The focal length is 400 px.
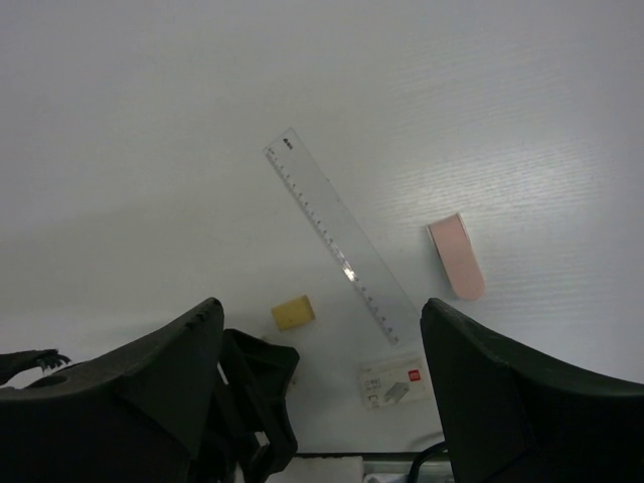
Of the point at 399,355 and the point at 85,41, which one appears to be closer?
the point at 399,355

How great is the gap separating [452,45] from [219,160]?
0.22m

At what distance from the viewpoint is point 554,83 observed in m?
0.30

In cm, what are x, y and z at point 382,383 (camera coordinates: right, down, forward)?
(4.5, 11.2, 31.8)

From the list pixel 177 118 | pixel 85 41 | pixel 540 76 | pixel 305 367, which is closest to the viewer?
pixel 540 76

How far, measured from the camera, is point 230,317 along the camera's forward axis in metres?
0.37

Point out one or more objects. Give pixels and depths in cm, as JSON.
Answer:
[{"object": "tan eraser", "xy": [293, 312], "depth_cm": 34.0}, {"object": "ruler", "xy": [341, 242], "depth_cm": 33.9}, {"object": "pink eraser", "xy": [455, 258], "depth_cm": 28.6}]

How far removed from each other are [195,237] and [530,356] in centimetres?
33.4

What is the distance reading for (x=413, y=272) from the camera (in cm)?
32.5

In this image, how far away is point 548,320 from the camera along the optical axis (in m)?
0.30

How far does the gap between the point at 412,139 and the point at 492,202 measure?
82 millimetres

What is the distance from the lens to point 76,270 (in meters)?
0.41

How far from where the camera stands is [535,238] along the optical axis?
0.30m

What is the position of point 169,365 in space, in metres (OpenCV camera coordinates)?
(-0.038, 0.030, 0.096)

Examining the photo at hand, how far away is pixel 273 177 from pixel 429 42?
171 mm

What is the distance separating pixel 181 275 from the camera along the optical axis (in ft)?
1.24

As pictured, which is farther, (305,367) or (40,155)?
(40,155)

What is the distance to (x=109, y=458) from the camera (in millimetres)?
70
